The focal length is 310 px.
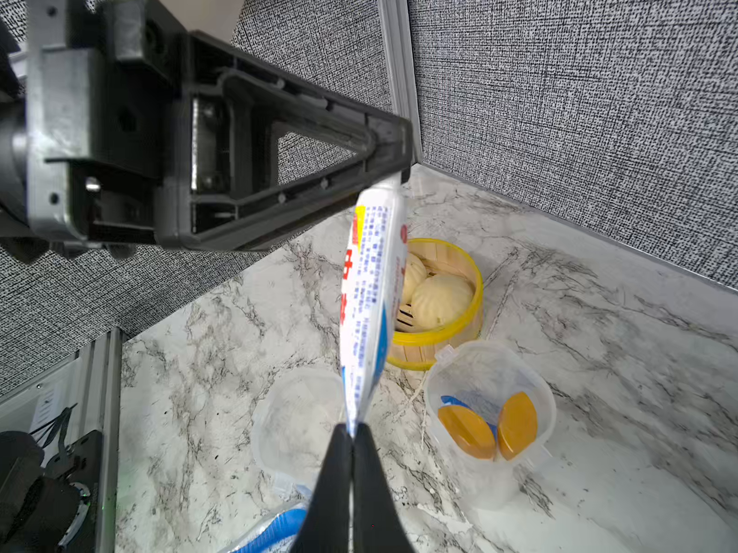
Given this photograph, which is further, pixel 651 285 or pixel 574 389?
pixel 651 285

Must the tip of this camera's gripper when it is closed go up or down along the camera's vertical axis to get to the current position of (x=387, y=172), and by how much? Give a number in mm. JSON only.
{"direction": "up", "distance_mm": 84}

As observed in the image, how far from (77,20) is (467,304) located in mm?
364

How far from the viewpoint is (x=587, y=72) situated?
0.423 m

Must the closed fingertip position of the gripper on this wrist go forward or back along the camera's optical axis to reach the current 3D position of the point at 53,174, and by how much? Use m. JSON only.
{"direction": "back", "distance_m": 0.018}

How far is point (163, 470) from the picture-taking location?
1.252 feet

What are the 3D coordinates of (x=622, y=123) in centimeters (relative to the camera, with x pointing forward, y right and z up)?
(41.9, 33.2, 18.8)

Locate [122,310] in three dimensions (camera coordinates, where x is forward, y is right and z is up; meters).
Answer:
(0.599, -0.498, -0.064)

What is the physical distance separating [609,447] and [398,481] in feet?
0.654

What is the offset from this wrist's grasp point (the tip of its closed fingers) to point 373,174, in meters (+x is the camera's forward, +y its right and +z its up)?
(0.016, 0.006, 0.083)

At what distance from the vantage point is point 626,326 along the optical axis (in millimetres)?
377

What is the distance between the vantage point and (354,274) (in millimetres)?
99

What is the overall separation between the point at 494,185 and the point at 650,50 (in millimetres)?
293

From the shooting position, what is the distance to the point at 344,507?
6.5cm

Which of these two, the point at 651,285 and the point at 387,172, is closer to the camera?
the point at 387,172

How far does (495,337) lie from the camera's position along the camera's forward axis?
1.322 ft

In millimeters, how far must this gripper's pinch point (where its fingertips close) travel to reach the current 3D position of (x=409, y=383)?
306

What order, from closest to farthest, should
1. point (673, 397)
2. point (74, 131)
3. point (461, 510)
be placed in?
point (74, 131)
point (461, 510)
point (673, 397)

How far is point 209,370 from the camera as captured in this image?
47.3cm

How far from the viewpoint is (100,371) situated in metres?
0.525

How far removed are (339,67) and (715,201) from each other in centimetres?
60.6

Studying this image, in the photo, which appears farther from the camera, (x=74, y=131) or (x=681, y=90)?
(x=681, y=90)

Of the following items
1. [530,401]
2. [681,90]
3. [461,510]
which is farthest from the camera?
[681,90]

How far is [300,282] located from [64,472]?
1.312 feet

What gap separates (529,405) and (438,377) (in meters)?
0.062

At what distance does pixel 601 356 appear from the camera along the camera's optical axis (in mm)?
360

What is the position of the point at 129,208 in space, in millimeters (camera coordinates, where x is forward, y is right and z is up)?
(94, -76, 20)
